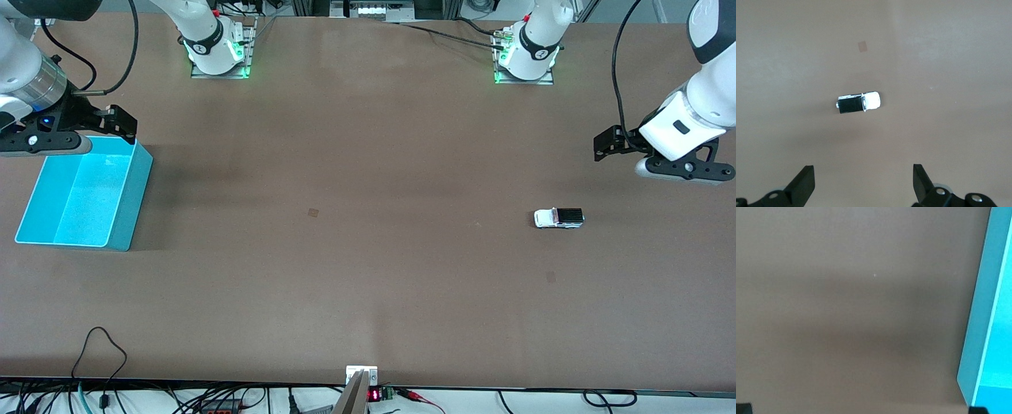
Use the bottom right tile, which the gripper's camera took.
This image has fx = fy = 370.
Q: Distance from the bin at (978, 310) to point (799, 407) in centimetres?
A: 32.5
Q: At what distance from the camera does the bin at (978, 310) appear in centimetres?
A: 54.5
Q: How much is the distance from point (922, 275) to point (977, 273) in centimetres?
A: 8.8
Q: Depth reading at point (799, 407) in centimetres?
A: 61.1
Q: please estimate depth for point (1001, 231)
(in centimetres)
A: 48.6
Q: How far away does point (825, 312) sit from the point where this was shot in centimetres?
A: 57.2
